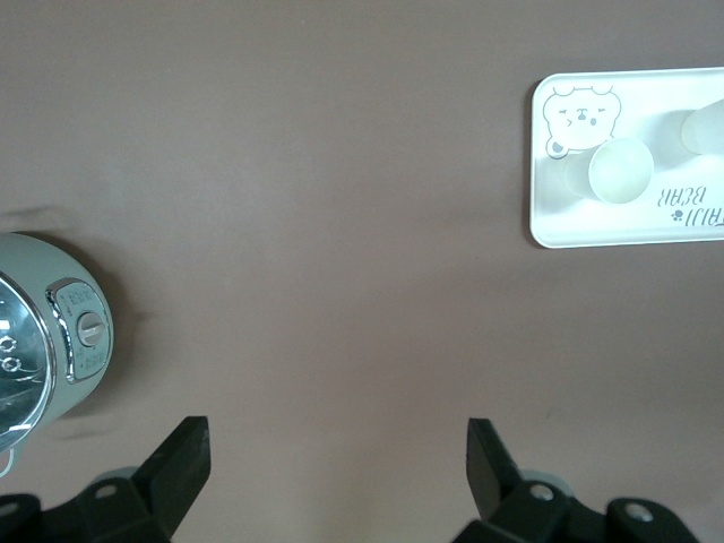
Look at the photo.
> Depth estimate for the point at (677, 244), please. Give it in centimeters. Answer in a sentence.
The depth is 60.1 cm.
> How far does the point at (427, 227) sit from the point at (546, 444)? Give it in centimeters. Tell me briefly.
About 37.0 cm apart.
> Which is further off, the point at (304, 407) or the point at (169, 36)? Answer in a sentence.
The point at (304, 407) is further away.
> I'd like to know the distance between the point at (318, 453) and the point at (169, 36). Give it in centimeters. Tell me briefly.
roughly 59.0 cm
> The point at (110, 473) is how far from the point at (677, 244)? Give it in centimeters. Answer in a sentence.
I'd say 87.1 cm.
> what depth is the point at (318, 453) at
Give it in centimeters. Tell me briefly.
Close to 63.9 cm.
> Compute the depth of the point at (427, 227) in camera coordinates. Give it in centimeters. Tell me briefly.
Looks like 58.7 cm.
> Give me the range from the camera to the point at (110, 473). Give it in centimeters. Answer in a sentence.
It's 63.5 cm away.
